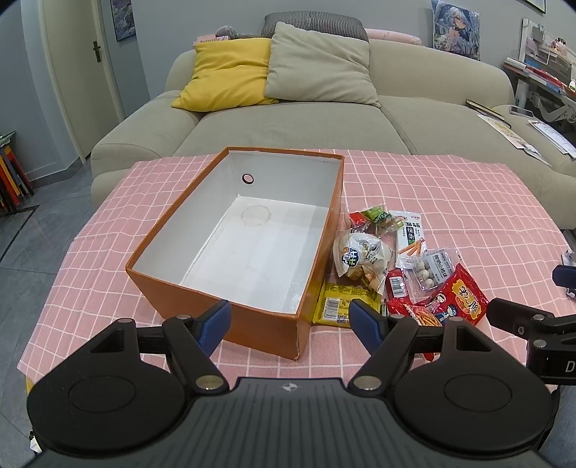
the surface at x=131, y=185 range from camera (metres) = 0.61
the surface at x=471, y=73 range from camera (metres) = 0.98
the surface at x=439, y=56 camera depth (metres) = 0.99
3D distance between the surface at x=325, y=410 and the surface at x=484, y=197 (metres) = 0.66
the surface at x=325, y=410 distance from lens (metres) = 0.05
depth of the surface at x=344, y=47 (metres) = 0.91
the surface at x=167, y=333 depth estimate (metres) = 0.08
